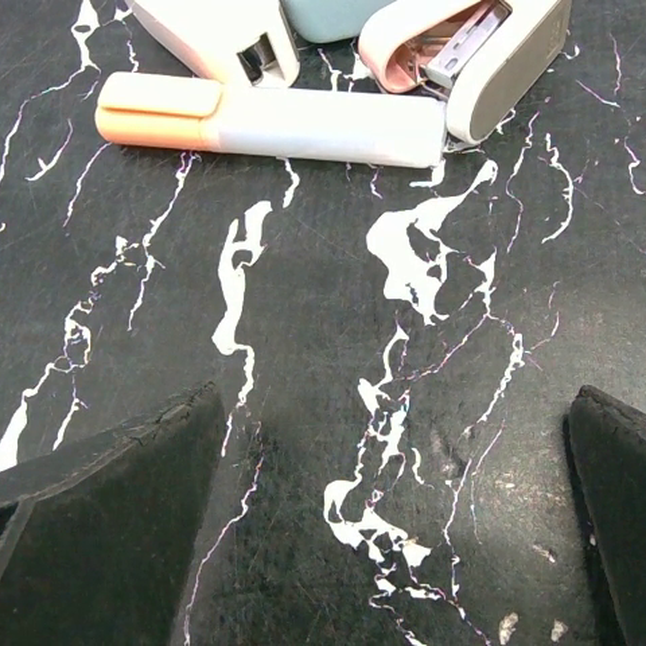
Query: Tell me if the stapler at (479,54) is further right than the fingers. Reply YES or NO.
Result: YES.
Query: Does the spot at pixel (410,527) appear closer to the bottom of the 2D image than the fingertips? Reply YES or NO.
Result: YES.
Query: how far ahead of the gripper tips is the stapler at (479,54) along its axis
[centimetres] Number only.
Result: 8.5
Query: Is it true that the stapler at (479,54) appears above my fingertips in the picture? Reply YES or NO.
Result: YES.
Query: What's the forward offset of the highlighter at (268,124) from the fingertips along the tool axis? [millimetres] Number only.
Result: 86
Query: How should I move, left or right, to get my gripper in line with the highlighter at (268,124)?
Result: left
